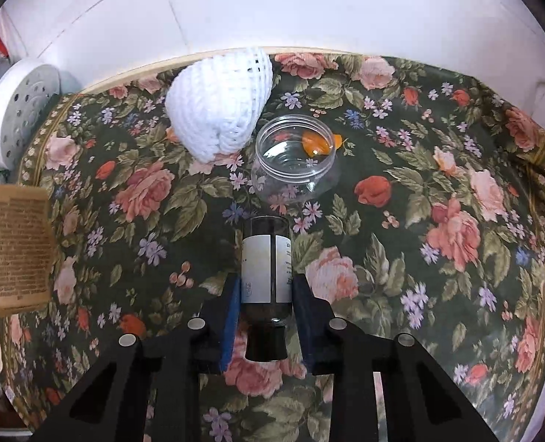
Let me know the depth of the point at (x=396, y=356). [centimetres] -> 5.8 centimetres, roughly.
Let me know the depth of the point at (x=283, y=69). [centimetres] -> 18.5 centimetres, roughly.
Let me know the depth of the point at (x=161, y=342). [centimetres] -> 6.7 centimetres, roughly.
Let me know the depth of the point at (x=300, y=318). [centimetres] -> 8.8 centimetres, roughly.
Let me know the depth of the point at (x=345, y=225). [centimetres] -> 14.0 centimetres, roughly.
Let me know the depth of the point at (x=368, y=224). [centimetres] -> 13.8 centimetres, roughly.
